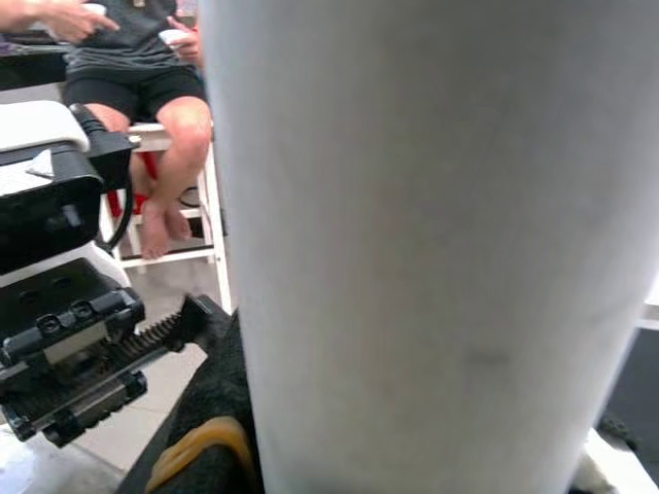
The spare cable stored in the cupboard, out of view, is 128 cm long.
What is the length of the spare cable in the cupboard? The spare cable is 128 cm long.
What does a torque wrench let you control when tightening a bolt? How much torque is applied
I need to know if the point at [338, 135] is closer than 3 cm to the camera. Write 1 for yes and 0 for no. 0
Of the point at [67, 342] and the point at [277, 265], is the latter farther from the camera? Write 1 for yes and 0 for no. 0
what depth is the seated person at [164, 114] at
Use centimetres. 104.0 cm from the camera.
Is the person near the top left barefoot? Yes, barefoot.
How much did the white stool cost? The photo can't tell us that.
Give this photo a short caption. Workshop view partly blocked by a grey cylinder
